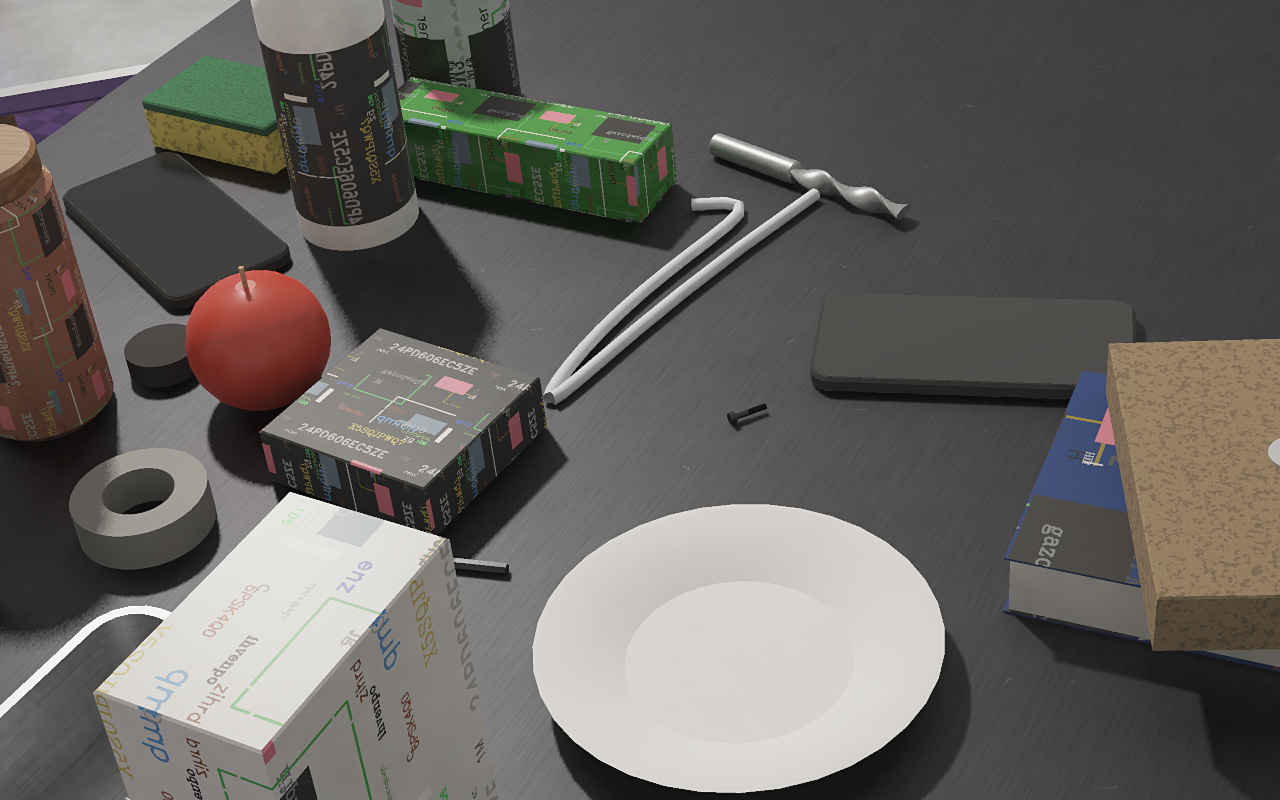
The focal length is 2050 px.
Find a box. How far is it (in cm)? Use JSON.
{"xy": [537, 150], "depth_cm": 107.9}
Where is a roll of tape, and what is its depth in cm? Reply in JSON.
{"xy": [150, 527], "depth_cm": 88.0}
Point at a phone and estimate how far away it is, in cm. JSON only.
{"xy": [965, 344], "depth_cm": 95.4}
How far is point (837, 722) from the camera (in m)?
0.77
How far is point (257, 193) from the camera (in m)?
1.14
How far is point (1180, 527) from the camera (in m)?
0.77
